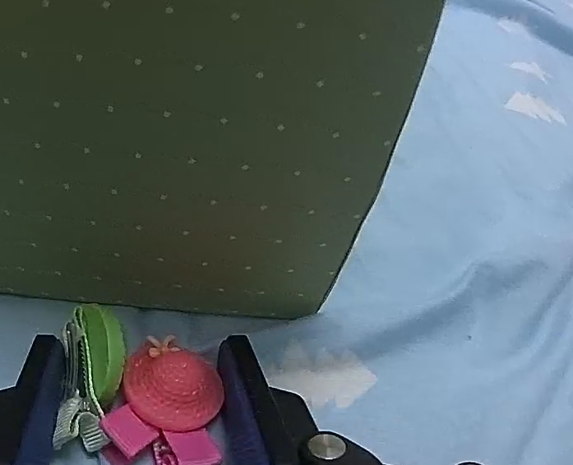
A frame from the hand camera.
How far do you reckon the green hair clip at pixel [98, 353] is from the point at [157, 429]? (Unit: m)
0.022 m

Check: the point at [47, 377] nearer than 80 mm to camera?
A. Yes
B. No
B

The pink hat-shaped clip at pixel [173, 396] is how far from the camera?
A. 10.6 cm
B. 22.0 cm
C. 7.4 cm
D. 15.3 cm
A

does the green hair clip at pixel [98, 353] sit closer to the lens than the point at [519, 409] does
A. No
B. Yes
B

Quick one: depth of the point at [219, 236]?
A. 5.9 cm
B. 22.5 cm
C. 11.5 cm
C

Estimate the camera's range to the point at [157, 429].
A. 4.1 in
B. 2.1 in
A

